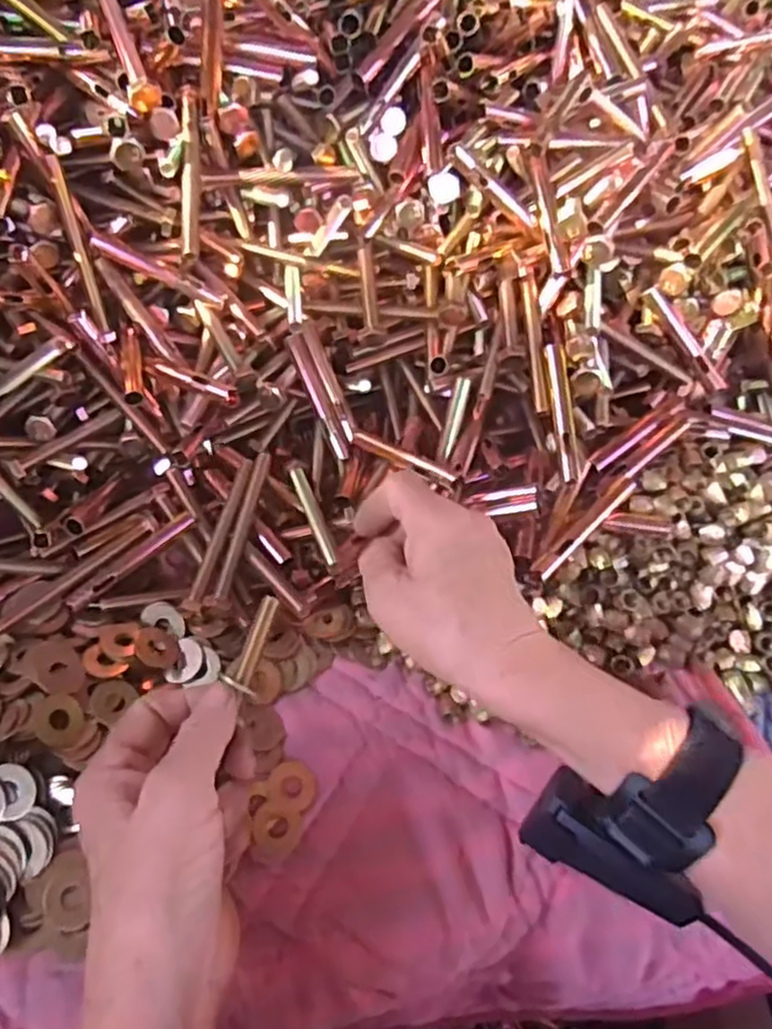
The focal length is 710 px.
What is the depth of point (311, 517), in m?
0.414
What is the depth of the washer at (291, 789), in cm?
35.7
